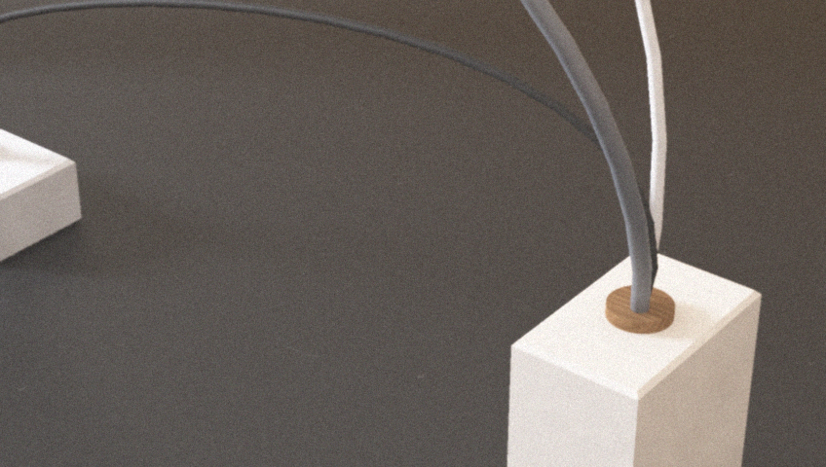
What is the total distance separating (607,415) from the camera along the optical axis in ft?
2.078

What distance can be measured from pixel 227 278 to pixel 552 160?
20.1cm

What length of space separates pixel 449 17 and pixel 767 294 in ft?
1.142

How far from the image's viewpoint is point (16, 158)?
89.4cm

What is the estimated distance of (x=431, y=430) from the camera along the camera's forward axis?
763 mm

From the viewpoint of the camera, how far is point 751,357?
691mm

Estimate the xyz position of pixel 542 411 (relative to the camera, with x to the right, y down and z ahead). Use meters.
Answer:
(0.046, 0.064, 0.653)

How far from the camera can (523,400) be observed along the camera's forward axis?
657mm

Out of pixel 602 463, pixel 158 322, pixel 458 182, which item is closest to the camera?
pixel 602 463

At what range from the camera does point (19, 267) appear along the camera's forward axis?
0.874m

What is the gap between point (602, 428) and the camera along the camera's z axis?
638 mm

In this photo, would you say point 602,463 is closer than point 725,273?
Yes

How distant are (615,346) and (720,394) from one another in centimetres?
5.8

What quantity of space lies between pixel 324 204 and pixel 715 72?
270 millimetres

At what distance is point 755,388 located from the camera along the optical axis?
790 millimetres

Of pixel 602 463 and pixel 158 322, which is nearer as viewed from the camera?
pixel 602 463

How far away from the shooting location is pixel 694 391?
2.159ft

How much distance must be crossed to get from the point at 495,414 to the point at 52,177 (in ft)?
0.853

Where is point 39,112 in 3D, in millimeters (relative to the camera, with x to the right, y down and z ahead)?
(-208, -68, 1015)

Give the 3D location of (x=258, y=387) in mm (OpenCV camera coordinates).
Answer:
(-67, 67, 790)

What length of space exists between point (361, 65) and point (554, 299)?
0.885 ft

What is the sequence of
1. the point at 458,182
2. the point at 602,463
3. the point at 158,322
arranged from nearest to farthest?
the point at 602,463 < the point at 158,322 < the point at 458,182
